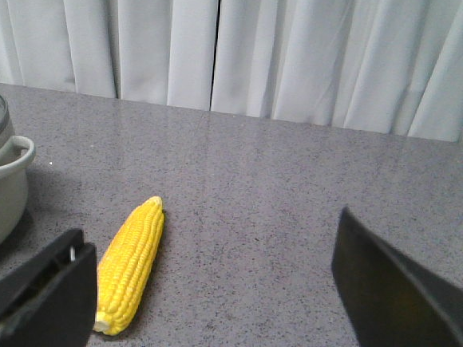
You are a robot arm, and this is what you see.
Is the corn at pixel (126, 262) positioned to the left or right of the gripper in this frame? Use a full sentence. With respect to the fingers, the corn at pixel (126, 262) is located on the left.
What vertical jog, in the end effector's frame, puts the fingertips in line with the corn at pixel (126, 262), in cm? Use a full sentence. The up/down offset of the corn at pixel (126, 262) from the tool axis, in gripper coordinates, is 16.5 cm down.
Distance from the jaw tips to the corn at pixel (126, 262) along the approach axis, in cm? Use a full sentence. Only counting the approach direction, the corn at pixel (126, 262) is forward of the fingertip plane by 21.4 cm.
